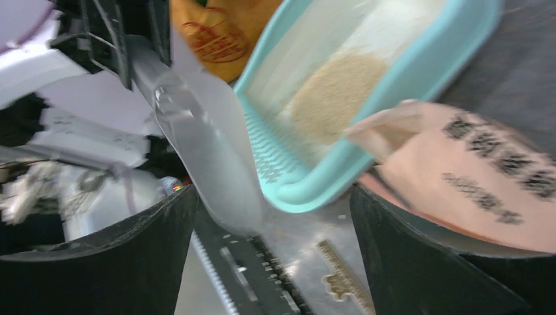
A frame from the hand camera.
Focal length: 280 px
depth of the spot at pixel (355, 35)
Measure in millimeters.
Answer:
around 603mm
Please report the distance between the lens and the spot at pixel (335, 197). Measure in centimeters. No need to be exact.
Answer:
around 44cm
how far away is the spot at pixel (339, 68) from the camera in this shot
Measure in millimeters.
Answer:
around 594mm
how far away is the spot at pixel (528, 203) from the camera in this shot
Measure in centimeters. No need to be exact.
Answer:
around 23cm
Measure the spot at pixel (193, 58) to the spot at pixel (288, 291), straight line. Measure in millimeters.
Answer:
around 746mm
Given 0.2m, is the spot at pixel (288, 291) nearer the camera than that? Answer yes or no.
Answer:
no
